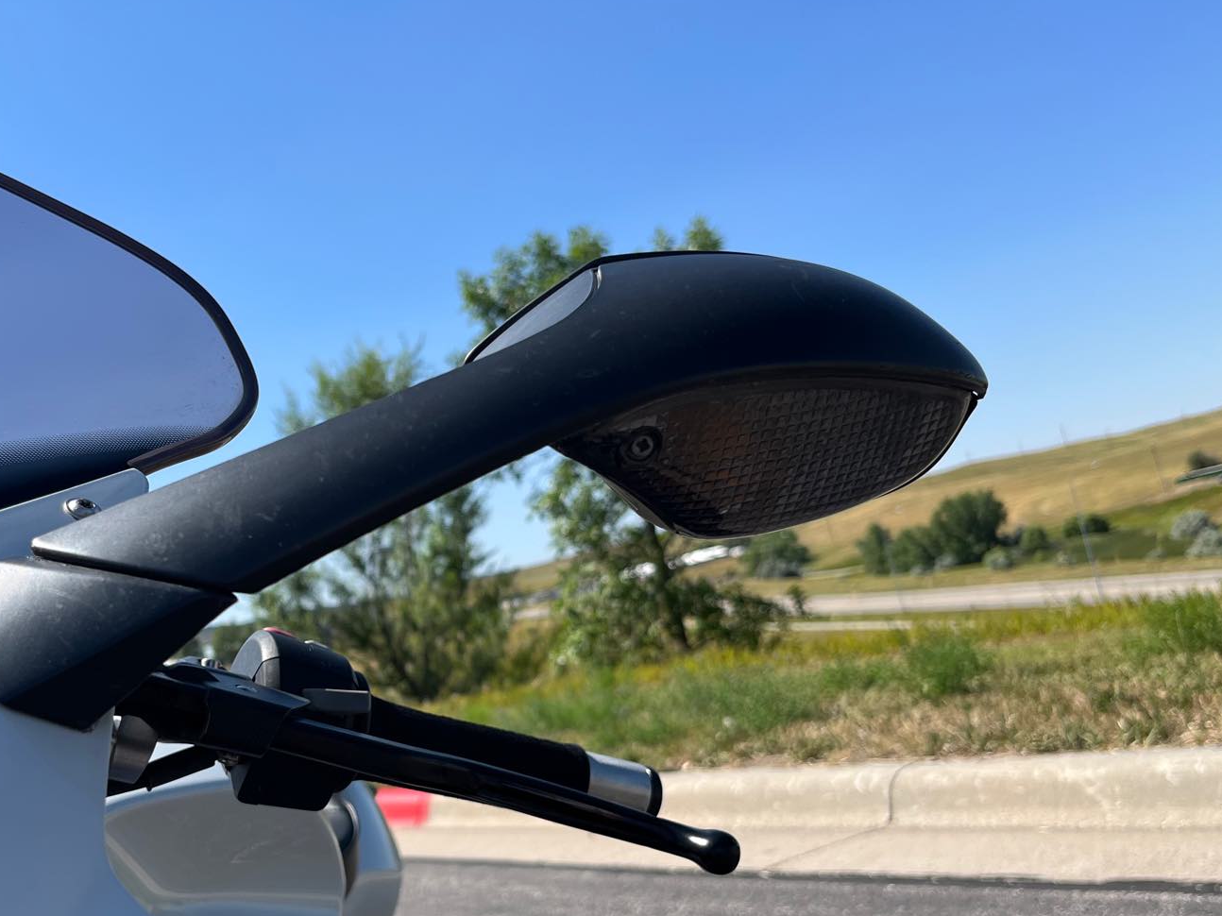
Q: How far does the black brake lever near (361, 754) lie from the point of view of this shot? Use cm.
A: 48.2 centimeters
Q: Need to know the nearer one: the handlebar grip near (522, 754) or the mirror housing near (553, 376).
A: The mirror housing
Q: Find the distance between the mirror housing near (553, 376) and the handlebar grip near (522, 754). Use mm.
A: 169 millimeters
